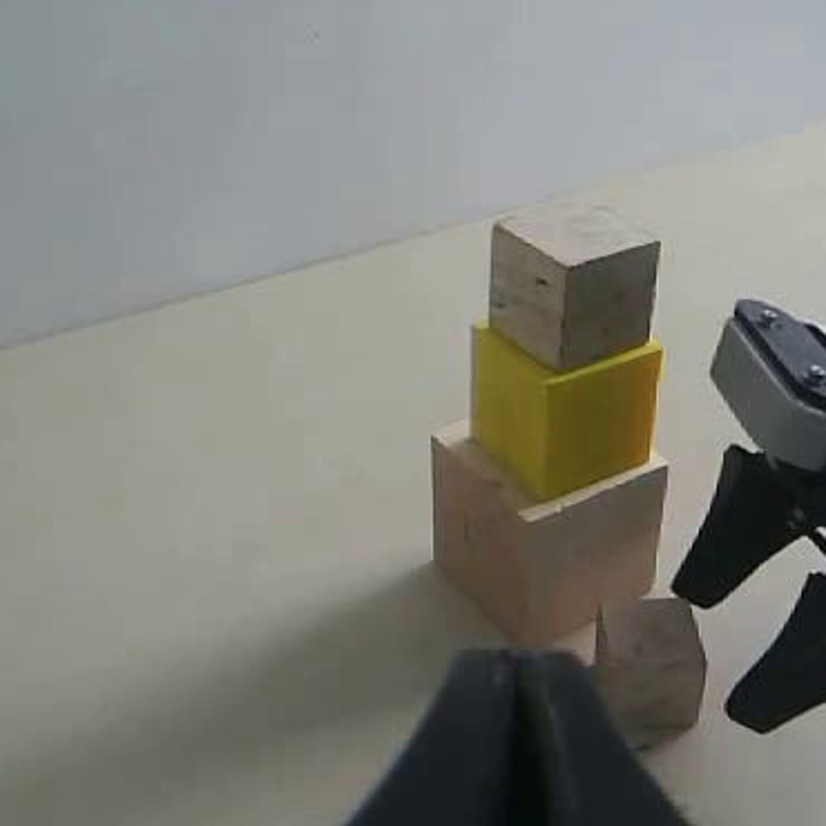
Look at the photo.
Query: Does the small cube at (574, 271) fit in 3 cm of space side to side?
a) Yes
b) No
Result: b
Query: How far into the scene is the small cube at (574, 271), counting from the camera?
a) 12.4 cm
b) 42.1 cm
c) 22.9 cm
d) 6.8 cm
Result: b
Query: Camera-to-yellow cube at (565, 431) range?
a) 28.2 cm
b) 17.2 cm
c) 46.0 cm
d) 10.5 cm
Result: c
